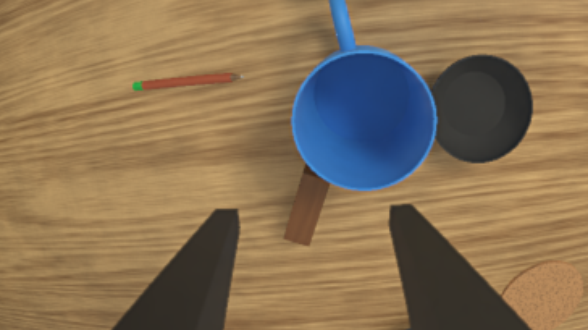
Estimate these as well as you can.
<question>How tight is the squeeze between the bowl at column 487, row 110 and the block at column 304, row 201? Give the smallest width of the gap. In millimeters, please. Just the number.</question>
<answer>90</answer>
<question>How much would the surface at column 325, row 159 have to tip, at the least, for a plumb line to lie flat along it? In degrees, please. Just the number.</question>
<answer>1</answer>
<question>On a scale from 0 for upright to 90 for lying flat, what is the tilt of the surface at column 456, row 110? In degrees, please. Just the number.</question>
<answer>90</answer>
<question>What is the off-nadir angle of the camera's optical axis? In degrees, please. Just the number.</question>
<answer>22</answer>
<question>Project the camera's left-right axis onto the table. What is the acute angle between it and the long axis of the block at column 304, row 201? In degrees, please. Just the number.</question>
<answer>75</answer>
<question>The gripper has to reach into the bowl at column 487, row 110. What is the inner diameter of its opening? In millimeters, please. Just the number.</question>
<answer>84</answer>
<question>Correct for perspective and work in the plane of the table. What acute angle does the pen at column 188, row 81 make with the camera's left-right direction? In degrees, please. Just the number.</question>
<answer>4</answer>
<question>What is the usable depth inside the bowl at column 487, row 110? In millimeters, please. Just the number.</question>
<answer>22</answer>
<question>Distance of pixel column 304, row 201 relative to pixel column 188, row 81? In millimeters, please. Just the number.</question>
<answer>140</answer>
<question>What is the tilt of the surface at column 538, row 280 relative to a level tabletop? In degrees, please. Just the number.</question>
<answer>0</answer>
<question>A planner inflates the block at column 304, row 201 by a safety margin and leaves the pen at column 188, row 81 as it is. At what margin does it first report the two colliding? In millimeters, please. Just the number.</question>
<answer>90</answer>
